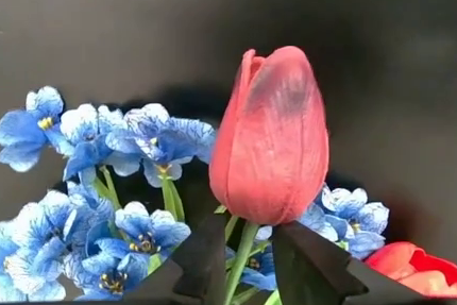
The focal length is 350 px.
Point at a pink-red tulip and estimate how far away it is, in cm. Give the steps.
Pixel: (269, 167)
Edge pixels: (251, 220), (303, 53)
Size in pixels = √((303 − 251)² + (220 − 53)²) = 175 px
Physical size ≈ 4.6 cm
Depth = focal length × physical size / size in pixels = 350 × 4.6 / 175 = 9.2 cm
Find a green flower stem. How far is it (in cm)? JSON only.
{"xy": [179, 209], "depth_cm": 13.2}
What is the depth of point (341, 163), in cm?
12.7
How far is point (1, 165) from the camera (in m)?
0.161
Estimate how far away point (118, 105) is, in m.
0.132
